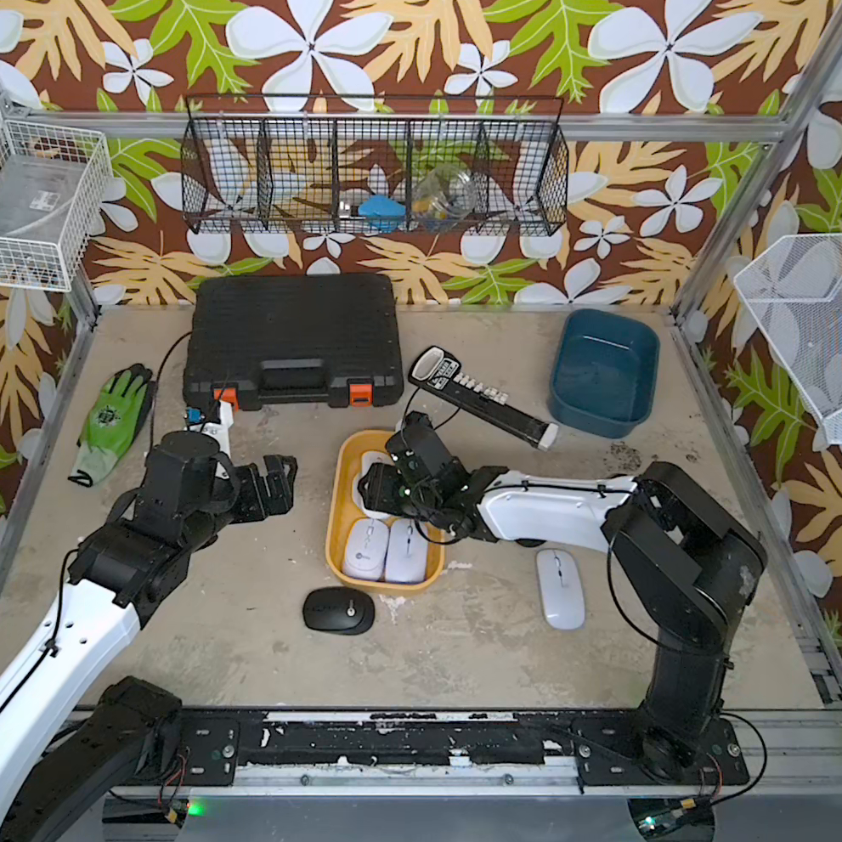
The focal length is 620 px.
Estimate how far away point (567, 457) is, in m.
1.02
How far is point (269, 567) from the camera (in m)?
0.91
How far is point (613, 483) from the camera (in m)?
0.56
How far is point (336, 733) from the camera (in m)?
0.77
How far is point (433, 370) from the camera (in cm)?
111.4
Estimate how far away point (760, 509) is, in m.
1.01
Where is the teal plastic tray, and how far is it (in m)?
(607, 362), 1.167 m
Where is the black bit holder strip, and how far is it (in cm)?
(435, 367), 112.2 cm
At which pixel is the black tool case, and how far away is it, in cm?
(334, 338), 108.1 cm
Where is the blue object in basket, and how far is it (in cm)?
(384, 213), 95.7 cm
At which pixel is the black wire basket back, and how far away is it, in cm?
(275, 166), 99.4 cm
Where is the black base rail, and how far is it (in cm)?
(302, 748), 76.6 cm
